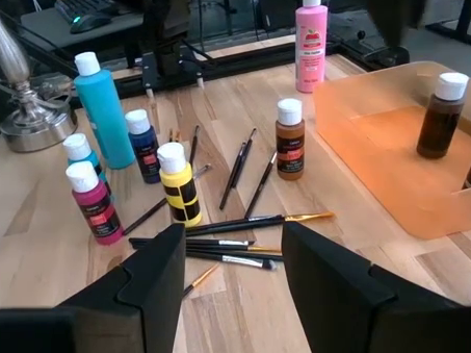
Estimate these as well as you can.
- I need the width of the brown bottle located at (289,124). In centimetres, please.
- Looks like 3.2 cm.
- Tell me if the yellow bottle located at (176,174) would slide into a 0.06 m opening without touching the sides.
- Yes
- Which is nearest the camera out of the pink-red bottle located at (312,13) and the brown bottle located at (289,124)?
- That would be the brown bottle.
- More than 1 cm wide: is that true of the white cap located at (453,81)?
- Yes
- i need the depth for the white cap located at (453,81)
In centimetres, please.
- It's about 35.8 cm away.
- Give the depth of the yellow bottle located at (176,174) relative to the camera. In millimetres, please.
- About 344 mm.
